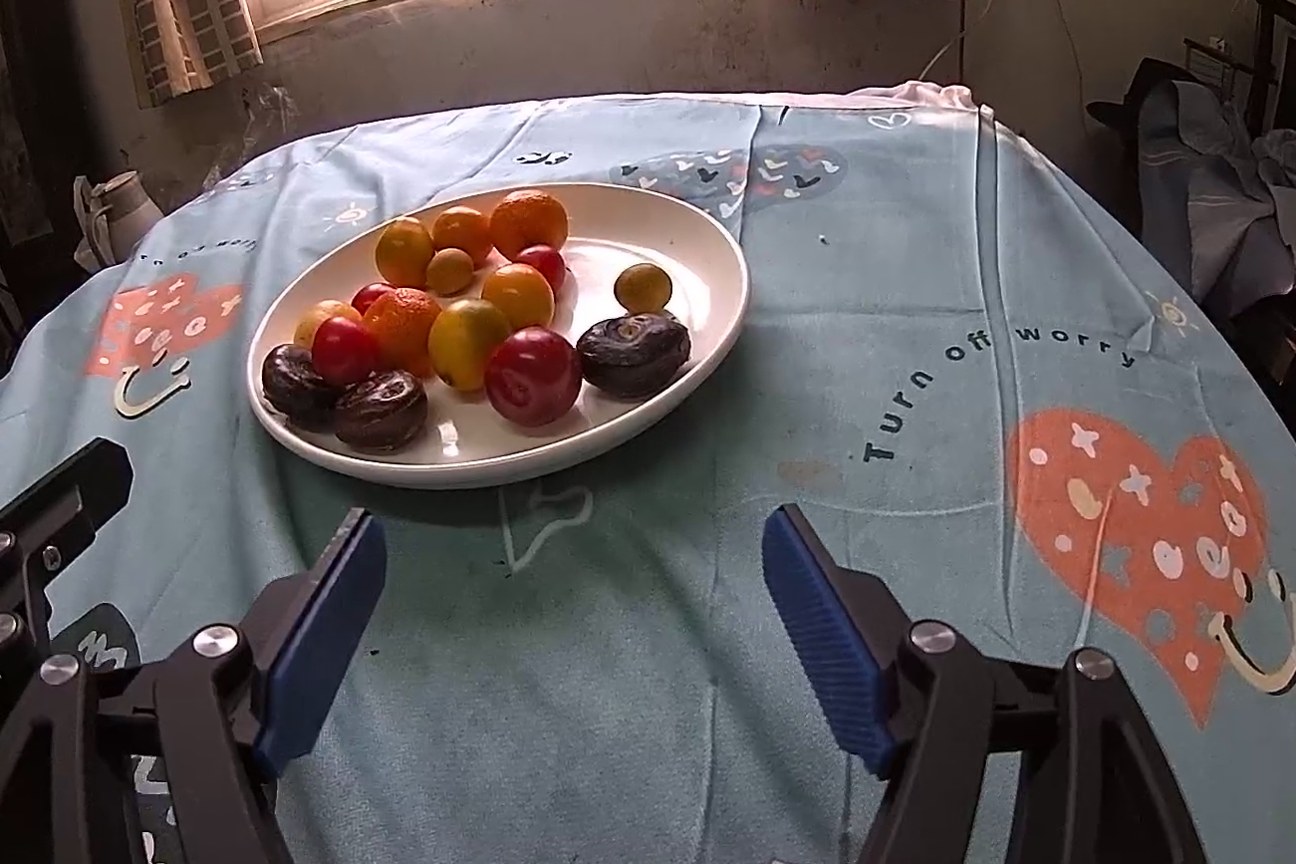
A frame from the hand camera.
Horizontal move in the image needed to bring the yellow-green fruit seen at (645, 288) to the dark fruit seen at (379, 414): left.
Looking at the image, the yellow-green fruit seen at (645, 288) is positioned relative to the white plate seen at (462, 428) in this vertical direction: up.
